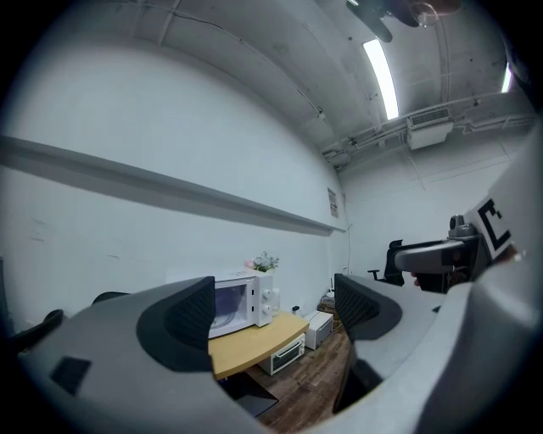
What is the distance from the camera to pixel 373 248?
223.9cm

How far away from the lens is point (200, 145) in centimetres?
77.7

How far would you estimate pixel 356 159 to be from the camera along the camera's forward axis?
2.755 meters

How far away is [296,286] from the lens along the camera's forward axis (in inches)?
55.35

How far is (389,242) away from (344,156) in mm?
2120

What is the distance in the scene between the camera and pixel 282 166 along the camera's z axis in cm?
141.6

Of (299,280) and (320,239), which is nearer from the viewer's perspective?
(299,280)

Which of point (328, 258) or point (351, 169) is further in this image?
point (351, 169)

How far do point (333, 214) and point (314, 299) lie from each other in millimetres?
1471

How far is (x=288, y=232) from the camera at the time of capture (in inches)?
58.89

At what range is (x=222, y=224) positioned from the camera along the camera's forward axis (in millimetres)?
965

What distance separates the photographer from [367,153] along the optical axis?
257.6cm

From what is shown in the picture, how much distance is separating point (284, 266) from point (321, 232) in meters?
1.037

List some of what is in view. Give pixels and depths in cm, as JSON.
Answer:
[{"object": "microwave", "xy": [241, 299], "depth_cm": 52.4}]

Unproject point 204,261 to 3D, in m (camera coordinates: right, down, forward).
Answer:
(-0.489, 0.326, 0.809)

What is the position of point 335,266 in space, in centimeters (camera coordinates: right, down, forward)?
(118.4, 99.4, 224.4)

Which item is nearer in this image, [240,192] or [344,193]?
[240,192]

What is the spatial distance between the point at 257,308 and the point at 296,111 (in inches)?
97.51
